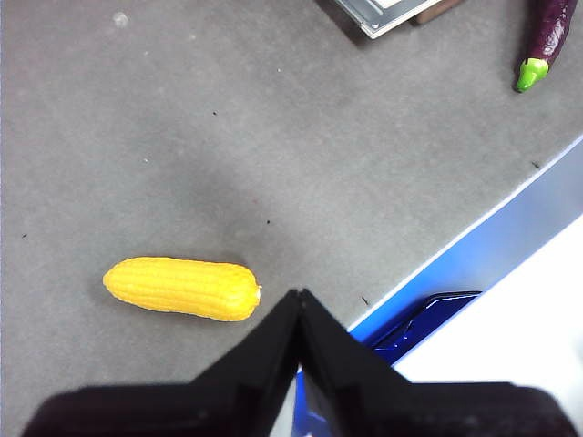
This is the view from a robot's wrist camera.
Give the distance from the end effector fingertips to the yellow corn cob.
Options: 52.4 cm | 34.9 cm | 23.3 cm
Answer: 23.3 cm
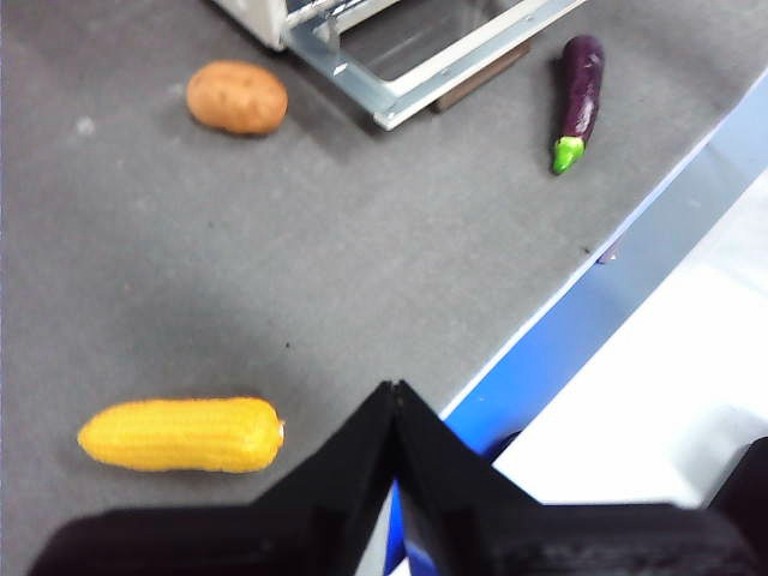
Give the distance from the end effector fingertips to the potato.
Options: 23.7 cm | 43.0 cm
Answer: 43.0 cm
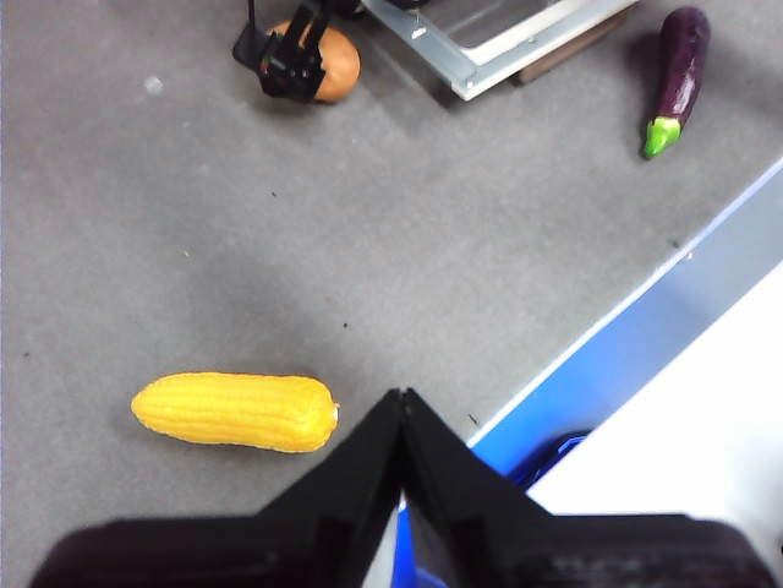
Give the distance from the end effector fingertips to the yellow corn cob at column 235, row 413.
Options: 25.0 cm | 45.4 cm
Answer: 25.0 cm
